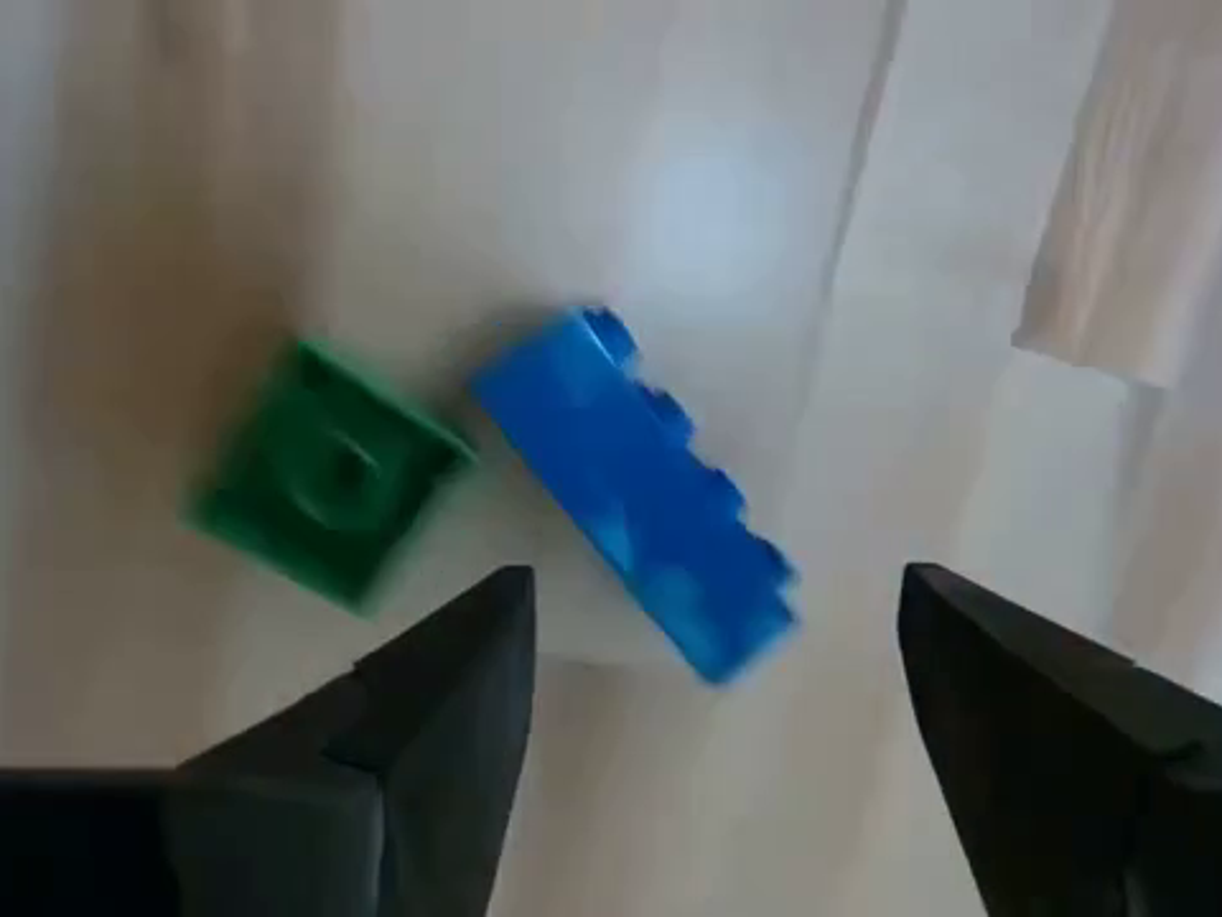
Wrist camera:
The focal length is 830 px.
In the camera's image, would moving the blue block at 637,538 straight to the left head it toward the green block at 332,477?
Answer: yes
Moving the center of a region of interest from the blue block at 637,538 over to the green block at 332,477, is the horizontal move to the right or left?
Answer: left
